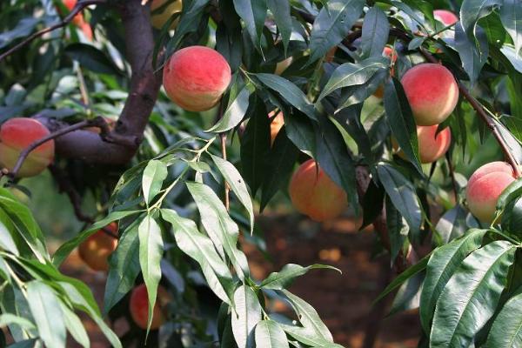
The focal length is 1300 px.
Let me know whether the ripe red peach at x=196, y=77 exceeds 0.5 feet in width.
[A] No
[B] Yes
A
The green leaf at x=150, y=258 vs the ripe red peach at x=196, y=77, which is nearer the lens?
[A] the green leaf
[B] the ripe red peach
A
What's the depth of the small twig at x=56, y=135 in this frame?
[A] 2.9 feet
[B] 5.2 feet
B
